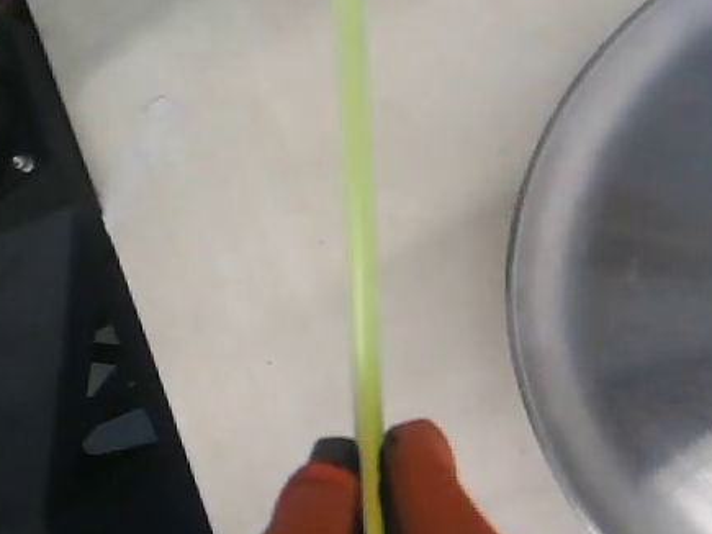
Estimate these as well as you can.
In the real scene, the spot at pixel x=246, y=226 and the spot at pixel x=112, y=305 are separated by 79 mm, point to point.
The estimated depth of the spot at pixel x=69, y=367 from the camera is 380 mm.
The z-distance from the camera to the spot at pixel x=441, y=161 is 326 mm.
The distance between the lens and the spot at pixel x=475, y=4 is 333 mm.
The z-distance from the camera to the spot at pixel x=112, y=305 is 379 mm.
The estimated distance from the spot at pixel x=475, y=4 to the spot at pixel x=164, y=158 is 156 mm.
Between the spot at pixel x=76, y=151 and the spot at pixel x=441, y=161, the distance is 184 mm.
